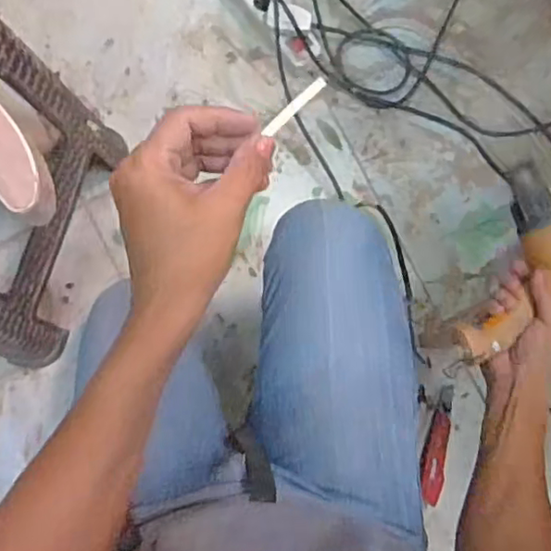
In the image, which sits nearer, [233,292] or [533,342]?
[533,342]

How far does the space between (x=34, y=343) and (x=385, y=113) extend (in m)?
0.614

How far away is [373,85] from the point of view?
3.137 feet

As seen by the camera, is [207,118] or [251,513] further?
[251,513]

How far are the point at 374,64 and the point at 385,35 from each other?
0.156 feet

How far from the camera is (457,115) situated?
3.146 ft

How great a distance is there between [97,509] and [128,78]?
0.729 meters

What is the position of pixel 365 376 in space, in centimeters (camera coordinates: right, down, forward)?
(8.8, 9.8, 58.2)

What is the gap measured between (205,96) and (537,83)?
1.739ft

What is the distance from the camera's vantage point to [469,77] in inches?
38.16

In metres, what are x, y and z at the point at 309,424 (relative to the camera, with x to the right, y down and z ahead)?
(0.033, 0.143, 0.577)

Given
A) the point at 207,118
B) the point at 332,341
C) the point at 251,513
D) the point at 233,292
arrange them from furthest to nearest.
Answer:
the point at 233,292
the point at 332,341
the point at 251,513
the point at 207,118

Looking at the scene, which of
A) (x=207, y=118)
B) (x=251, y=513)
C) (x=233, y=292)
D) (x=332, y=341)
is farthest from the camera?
(x=233, y=292)

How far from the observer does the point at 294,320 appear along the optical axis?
0.609m

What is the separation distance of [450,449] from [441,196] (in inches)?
15.41

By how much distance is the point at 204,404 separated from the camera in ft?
2.309

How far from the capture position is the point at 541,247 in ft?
2.088

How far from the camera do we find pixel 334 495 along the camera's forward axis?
1.806 feet

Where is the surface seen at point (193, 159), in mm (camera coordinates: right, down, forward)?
(-52, -74, 403)

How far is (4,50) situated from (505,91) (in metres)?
0.724

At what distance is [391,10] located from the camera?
979 millimetres

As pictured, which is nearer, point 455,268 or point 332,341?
point 332,341

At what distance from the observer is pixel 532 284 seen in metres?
0.629
